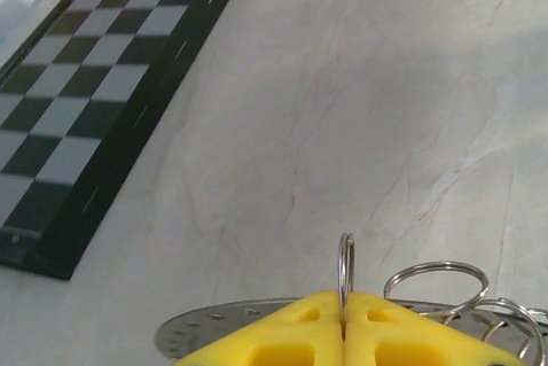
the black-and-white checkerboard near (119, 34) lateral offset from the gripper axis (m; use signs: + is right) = -0.211
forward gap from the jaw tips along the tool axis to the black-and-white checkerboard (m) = 0.363
